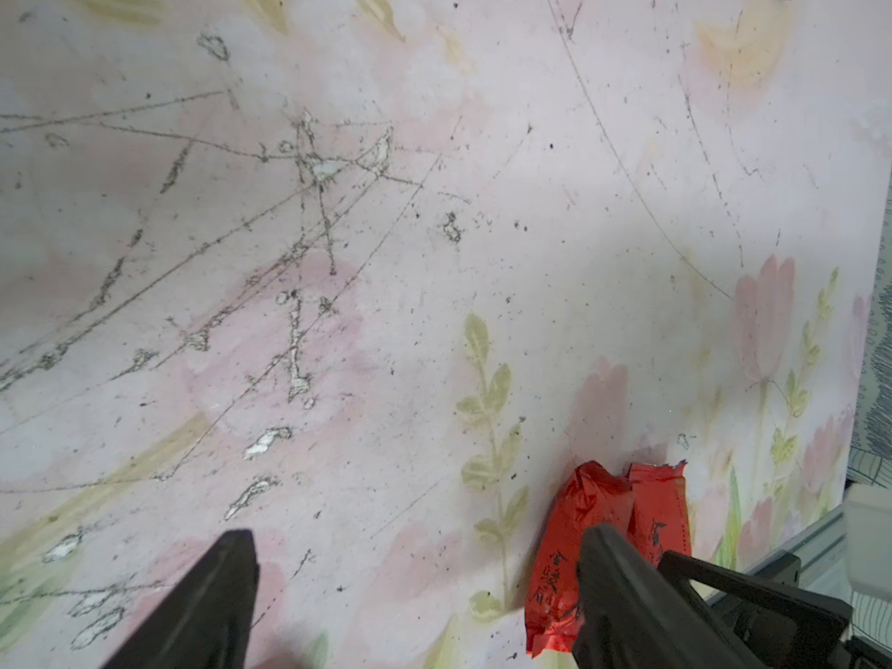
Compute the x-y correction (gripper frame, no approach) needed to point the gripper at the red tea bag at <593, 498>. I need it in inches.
Move 3.6 inches right and 4.8 inches down.

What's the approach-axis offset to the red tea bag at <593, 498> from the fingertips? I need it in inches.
It's 4.6 inches.

